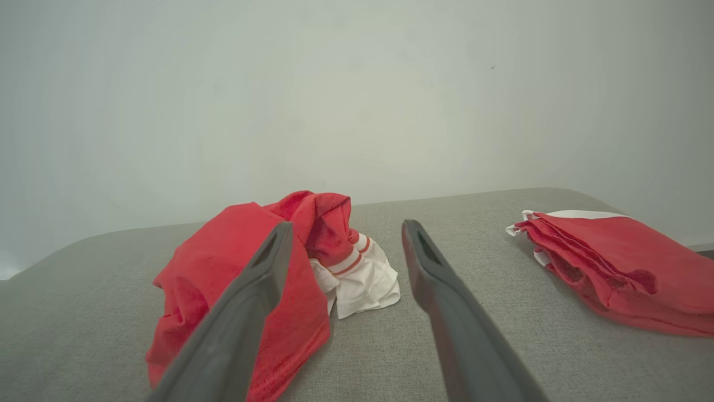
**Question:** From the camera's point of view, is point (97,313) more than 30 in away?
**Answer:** no

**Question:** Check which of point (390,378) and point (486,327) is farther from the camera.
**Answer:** point (390,378)

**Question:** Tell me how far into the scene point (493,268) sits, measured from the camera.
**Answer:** 11.4 in

